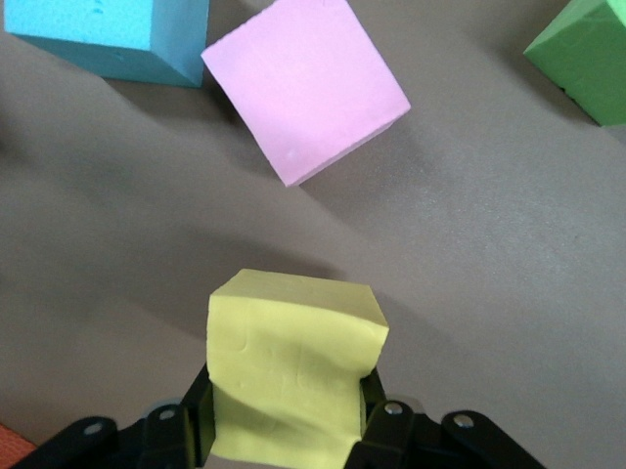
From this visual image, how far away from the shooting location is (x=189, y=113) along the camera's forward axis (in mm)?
210

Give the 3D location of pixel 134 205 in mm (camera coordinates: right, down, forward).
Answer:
(-105, -18, 219)

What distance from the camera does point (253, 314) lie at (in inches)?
5.12

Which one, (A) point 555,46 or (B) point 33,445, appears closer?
(A) point 555,46

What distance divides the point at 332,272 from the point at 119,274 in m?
0.13

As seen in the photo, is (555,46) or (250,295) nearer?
(250,295)

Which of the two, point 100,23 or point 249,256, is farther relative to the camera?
point 249,256

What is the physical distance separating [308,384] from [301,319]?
0.076 ft

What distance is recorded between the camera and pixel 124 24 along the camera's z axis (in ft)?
0.48

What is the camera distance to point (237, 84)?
0.15m

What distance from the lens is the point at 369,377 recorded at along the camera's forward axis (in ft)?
0.44

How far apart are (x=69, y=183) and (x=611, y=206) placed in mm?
308

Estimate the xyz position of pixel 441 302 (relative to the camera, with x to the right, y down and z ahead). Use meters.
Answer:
(0.073, 0.039, 0.219)

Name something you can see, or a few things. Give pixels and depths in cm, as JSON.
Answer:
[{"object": "yellow-green block", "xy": [292, 365], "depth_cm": 13.1}]

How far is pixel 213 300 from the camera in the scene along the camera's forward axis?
13.1cm

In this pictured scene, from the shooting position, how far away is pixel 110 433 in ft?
0.34

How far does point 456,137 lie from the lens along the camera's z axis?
20.6cm

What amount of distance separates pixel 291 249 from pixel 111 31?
13.2 cm
